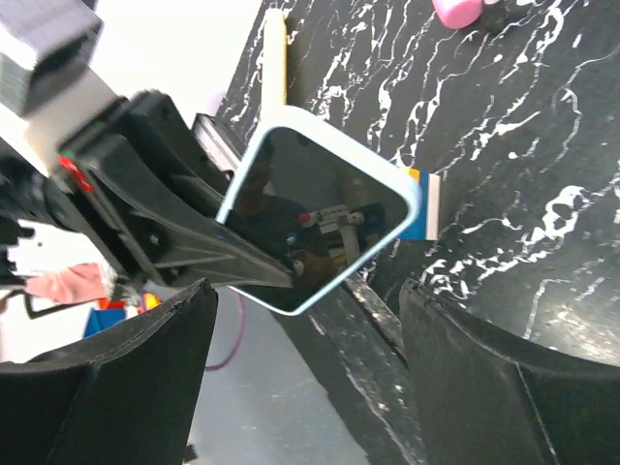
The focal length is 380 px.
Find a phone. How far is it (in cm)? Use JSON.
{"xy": [313, 198], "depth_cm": 17.4}
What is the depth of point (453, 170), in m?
0.365
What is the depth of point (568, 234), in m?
0.296
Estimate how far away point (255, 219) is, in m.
0.195
